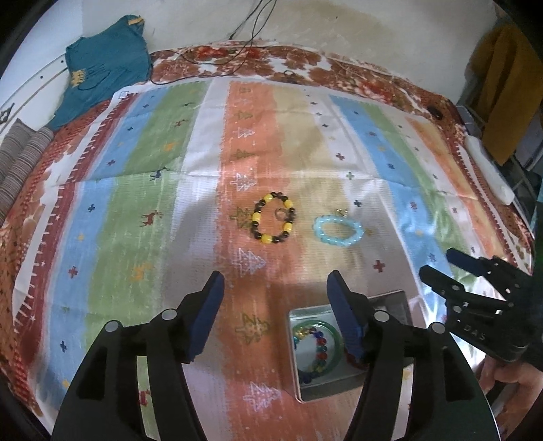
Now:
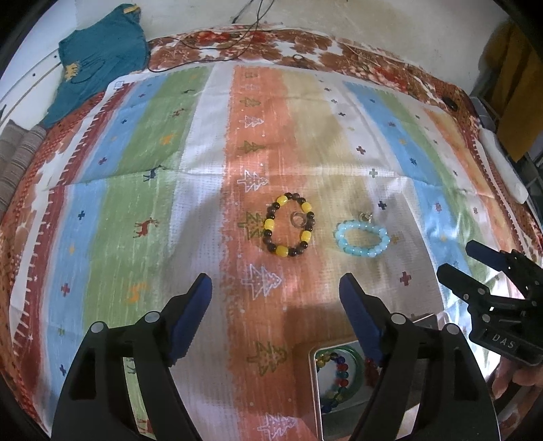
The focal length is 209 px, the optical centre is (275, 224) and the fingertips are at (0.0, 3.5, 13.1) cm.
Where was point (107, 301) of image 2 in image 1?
[113, 279]
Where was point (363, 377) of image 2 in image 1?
[342, 352]
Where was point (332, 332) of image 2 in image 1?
[310, 308]
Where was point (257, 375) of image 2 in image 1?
[243, 344]
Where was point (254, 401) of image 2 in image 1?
[240, 369]
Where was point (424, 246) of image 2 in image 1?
[398, 239]
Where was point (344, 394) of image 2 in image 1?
[324, 367]
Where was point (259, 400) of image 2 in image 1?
[245, 368]
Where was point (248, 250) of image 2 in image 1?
[238, 237]
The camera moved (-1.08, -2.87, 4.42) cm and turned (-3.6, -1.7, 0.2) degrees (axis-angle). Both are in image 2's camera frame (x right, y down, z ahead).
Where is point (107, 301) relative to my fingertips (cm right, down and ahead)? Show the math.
In image 1: (113, 279)
Lens distortion: too large to triangulate
Estimated depth ≈ 17.0 cm
Right of the camera ≈ -19.2 cm
Down from the camera ≈ 8.9 cm
From the fingertips = (right, down, depth) - fingertips = (-19.2, 8.9, 17.0) - (0.0, 3.5, 13.1) = (-19.2, 5.4, 3.9) cm
Would closing now pinch that exact spot? no
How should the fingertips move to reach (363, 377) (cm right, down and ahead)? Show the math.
In image 1: (342, 352)
Lens distortion: too large to triangulate
Estimated depth ≈ 17.0 cm
Right of the camera ≈ 9.9 cm
Down from the camera ≈ 17.1 cm
From the fingertips = (right, down, depth) - fingertips = (9.9, 17.1, 17.0) - (0.0, 3.5, 13.1) = (9.9, 13.6, 3.9) cm
Would closing now pinch that exact spot? no
